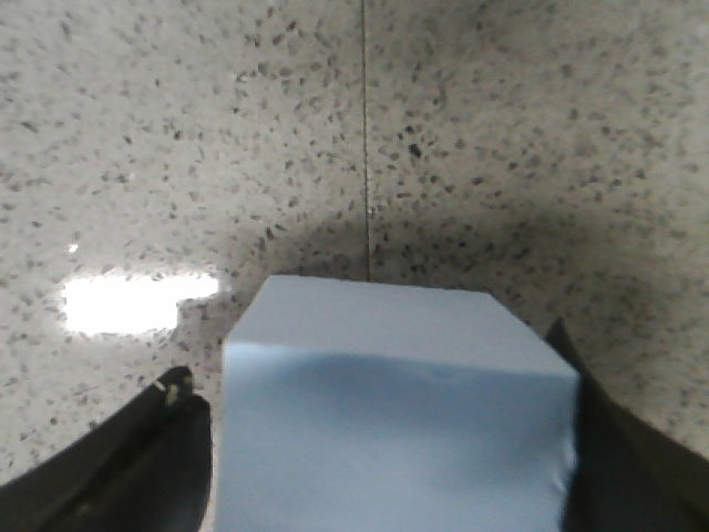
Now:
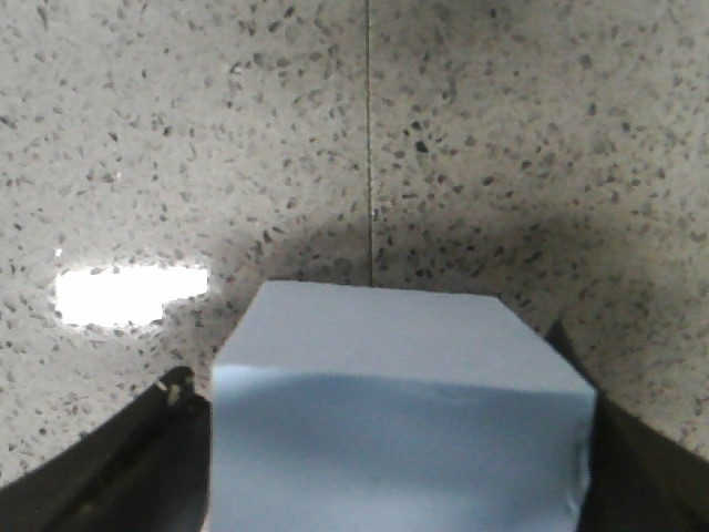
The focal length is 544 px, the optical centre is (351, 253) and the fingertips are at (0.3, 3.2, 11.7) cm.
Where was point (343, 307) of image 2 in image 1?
[342, 297]
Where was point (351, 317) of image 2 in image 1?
[349, 305]
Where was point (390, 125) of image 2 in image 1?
[385, 129]
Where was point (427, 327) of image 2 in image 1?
[419, 313]
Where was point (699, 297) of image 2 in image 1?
[681, 292]
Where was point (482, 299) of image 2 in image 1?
[474, 294]
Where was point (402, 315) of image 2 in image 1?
[397, 303]
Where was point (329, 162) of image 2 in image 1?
[328, 163]
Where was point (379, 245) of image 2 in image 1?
[375, 242]
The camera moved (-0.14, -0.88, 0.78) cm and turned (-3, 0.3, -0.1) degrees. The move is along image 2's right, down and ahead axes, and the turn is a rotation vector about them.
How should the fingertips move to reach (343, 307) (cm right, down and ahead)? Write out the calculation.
Match in image 1: (342, 297)
Lens distortion: small
Corrected for the turn = (342, 297) rotated by (3, -0.3, 0.1) degrees = (339, 268)
Parallax in y = 268 - 307 = -39 px
Pixels from centre = 268 - 253 = 15 px
Depth = (focal length * move down - pixels from centre * move ahead) / parallax = (544 * (-0.88) - 15 * 0.78) / (-39) = (-478.72 - 11.7) / (-39) = -490.42 / (-39) = 12.6 cm
Right of the camera = (x - centre x) * depth / focal length = (343 - 351) * 12.6 / 544 = -0.2 cm
Down from the camera = (y - centre y) * depth / focal length = (307 - 253) * 12.6 / 544 = 1.3 cm
Offset = (right, down, depth) - fingertips = (-0.2, 1.3, 12.6) - (0.3, 3.2, 11.7) = (-0.5, -1.9, 0.9) cm
Between the fingers? no
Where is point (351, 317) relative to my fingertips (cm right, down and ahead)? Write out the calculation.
Match in image 1: (349, 305)
Lens distortion: small
Corrected for the turn = (349, 305) rotated by (3, -0.3, 0.1) degrees = (346, 276)
Parallax in y = 276 - 317 = -41 px
Pixels from centre = 276 - 253 = 23 px
Depth = (focal length * move down - pixels from centre * move ahead) / parallax = (544 * (-0.88) - 23 * 0.78) / (-41) = (-478.72 - 17.94) / (-41) = -496.66 / (-41) = 12.1 cm
Right of the camera = (x - centre x) * depth / focal length = (351 - 351) * 12.1 / 544 = 0.0 cm
Down from the camera = (y - centre y) * depth / focal length = (317 - 253) * 12.1 / 544 = 1.4 cm
Offset = (right, down, depth) - fingertips = (0.0, 1.4, 12.1) - (0.3, 3.2, 11.7) = (-0.3, -1.8, 0.4) cm
Between the fingers? maybe
